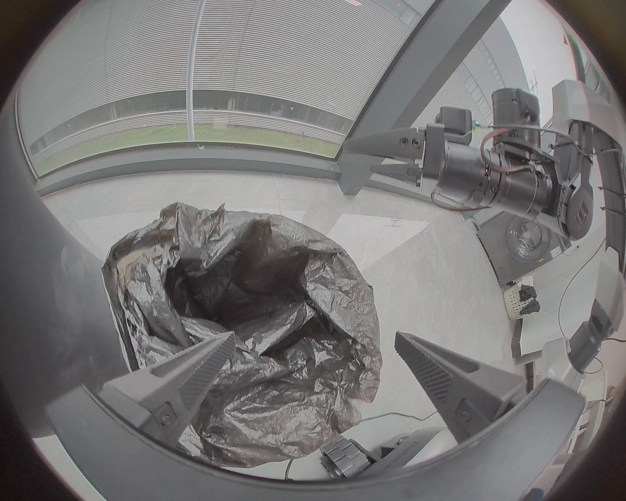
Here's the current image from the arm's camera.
Along the camera's viewing axis, the point at (392,313) is 48.0 cm out.
Between the point at (203,230) and the point at (275,197), the greater distance from the camera belongs to the point at (275,197).
Judging by eye, the point at (167,223) is 11.7 cm from the camera.
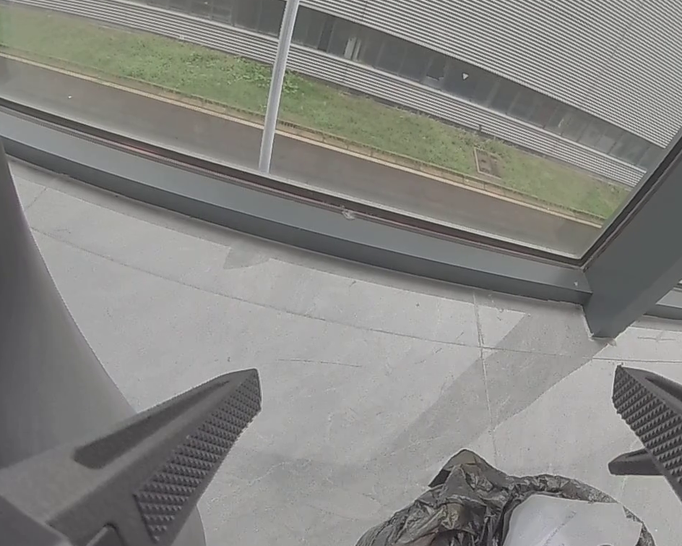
Along the camera's viewing axis, the point at (243,227) is 63.6 cm out.
Between the point at (305,60) and the point at (323,327), the greater distance from the camera belongs to the point at (323,327).
Judging by eye, the point at (286,411) is 49.2 cm from the camera.
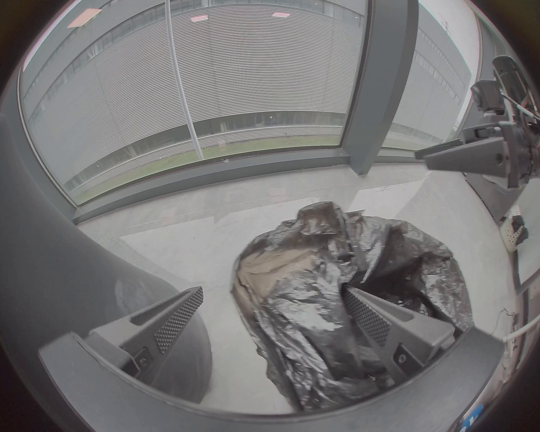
Along the camera's viewing axis, the point at (198,275) is 32.2 cm out.
Judging by eye, the point at (335,150) is 59.0 cm from the camera.
